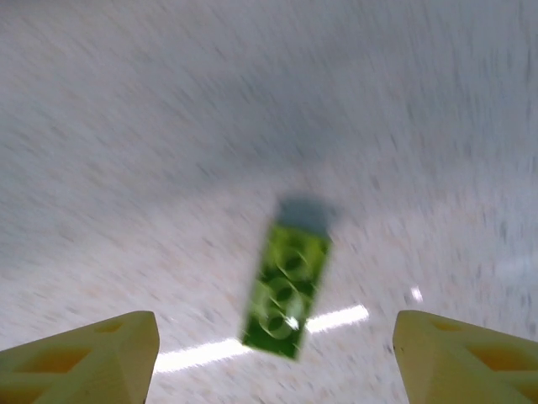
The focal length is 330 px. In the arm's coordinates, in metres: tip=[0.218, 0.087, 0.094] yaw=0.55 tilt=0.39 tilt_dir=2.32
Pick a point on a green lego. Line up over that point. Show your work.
Green lego: at (294, 258)
Spot straight below the gripper: (286, 265)
Error right in the picture ≈ 0.004 m
Error up in the picture ≈ 0.003 m
Picture right, in the arm's axes = (cos(yaw), sin(yaw)) = (cos(0.55), sin(0.55)) = (0.853, 0.523)
Picture up, in the arm's axes = (-sin(yaw), cos(yaw)) = (-0.523, 0.853)
Move = error right × picture right + error up × picture up = 0.004 × (0.853, 0.523) + 0.003 × (-0.523, 0.853) = (0.002, 0.005) m
New position = tip + move = (0.218, 0.087) + (0.002, 0.005) = (0.220, 0.092) m
Distance to move = √(0.002² + 0.005²) = 0.005 m
Lined up before the move (within 0.02 m)? 0.005 < 0.02, so yes
